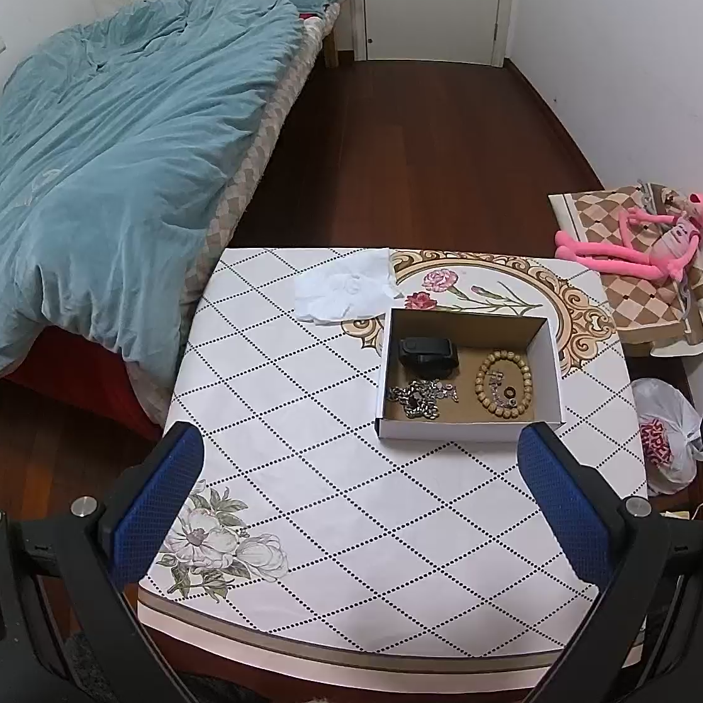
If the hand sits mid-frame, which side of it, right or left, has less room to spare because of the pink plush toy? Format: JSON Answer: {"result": "right"}
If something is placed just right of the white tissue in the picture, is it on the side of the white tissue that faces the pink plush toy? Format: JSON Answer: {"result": "yes"}
